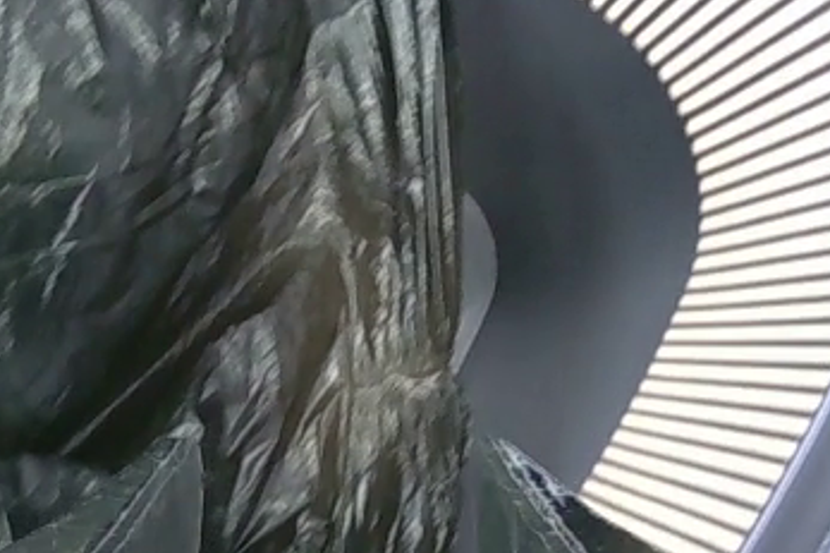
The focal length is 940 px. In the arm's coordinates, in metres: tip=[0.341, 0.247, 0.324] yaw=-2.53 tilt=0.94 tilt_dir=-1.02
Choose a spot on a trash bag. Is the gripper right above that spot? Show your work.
Trash bag: pixel (8, 101)
Spot straight below the gripper: (322, 448)
Offset right in the picture: about -0.053 m
Offset up in the picture: about 0.057 m
Picture right, in the arm's axes = (cos(yaw), sin(yaw)) = (cos(-2.53), sin(-2.53)) = (-0.819, -0.574)
Picture up, in the arm's axes = (-sin(yaw), cos(yaw)) = (0.574, -0.819)
Move = offset right * picture right + offset up * picture up = -0.053 * (-0.819, -0.574) + 0.057 * (0.574, -0.819) = (0.076, -0.016) m
New position = tip + move = (0.341, 0.247) + (0.076, -0.016) = (0.417, 0.231) m
Distance to move = sqrt(0.076^2 + (-0.016)^2) = 0.078 m
Lined up (within 0.02 m)? 0.078 >= 0.02, so no
